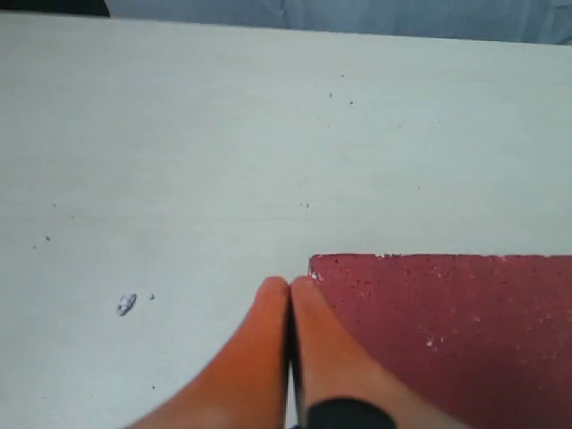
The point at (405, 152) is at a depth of 342mm.
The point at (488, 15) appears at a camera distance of 441mm.
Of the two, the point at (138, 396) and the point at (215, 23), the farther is the point at (215, 23).
